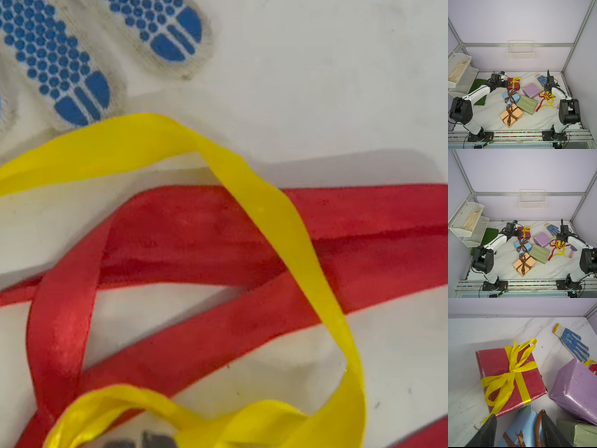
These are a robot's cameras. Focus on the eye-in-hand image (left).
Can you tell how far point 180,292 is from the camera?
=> 19.8cm
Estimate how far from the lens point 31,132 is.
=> 18.7cm
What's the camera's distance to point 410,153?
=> 22.2cm
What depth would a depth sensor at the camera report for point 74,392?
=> 17.9cm
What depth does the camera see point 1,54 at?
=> 18.4cm
